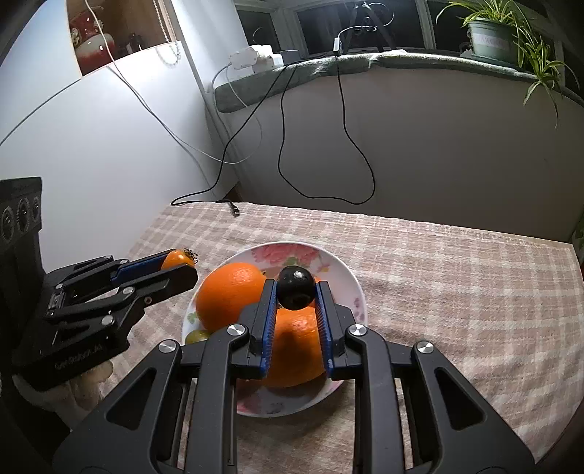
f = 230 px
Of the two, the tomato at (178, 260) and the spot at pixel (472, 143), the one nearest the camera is the tomato at (178, 260).
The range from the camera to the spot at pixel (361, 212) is 0.621 meters.
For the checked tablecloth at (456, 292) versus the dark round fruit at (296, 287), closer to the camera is the dark round fruit.
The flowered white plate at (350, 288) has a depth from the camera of 0.188 meters.
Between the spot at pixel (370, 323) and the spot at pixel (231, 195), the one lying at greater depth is the spot at pixel (231, 195).
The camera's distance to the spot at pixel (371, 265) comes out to 0.234 meters.
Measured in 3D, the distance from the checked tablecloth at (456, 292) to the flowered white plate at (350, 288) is 0.116 meters.
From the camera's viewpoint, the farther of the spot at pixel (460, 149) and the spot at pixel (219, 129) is the spot at pixel (219, 129).
